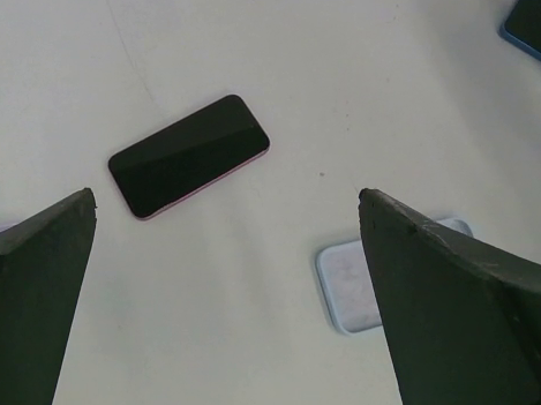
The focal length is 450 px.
(1) What is the true length of the phone seen at 177,162, not its size in pixels?
Solution: Somewhere around 14.7 centimetres.
(2) Would the phone seen at 177,162 go between two walls 4.9 centimetres apart?
Solution: No
(3) Give me the depth of the phone seen at 177,162.
Solution: The phone seen at 177,162 sits about 42.9 centimetres away.
